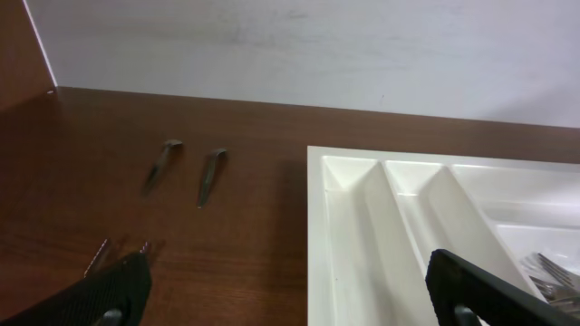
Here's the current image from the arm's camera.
the fork at column 566, row 277 left/right of gripper = right
wrist image vertical delta from the gripper axis to the fork at column 566, row 277 (centimeters) = down by 15.2
TCP to the fork at column 566, row 277 along tool axis (centimeters) = 13.6
